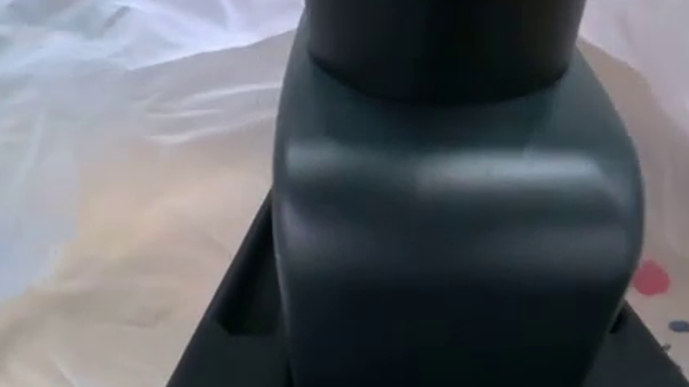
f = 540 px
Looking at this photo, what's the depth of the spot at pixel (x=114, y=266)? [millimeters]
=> 215mm.
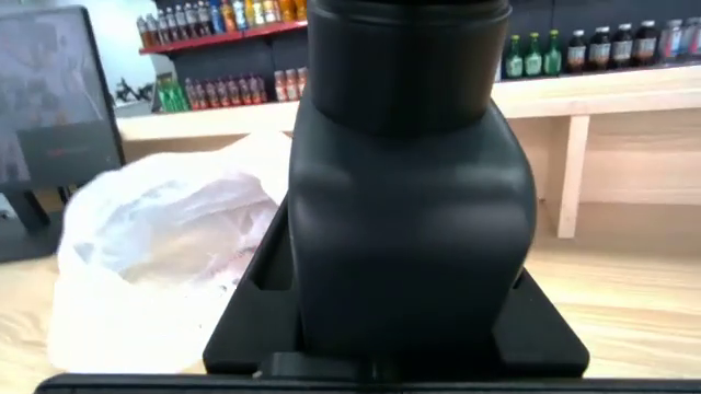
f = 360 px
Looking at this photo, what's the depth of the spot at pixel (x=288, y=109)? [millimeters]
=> 579mm.
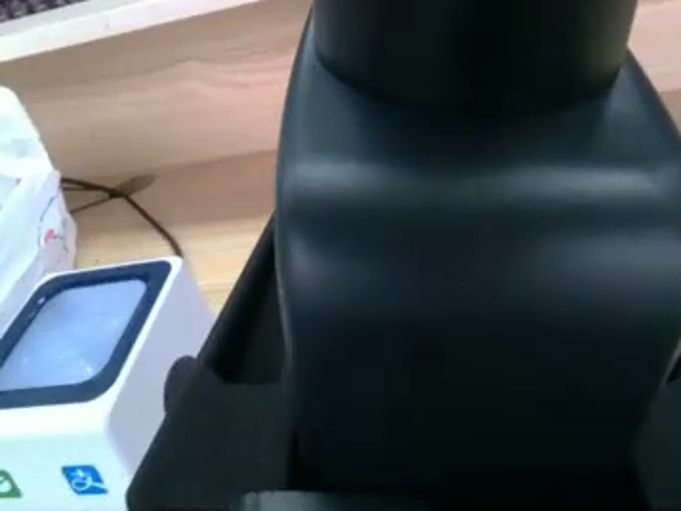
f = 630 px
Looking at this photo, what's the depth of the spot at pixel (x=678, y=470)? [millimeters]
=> 70mm.
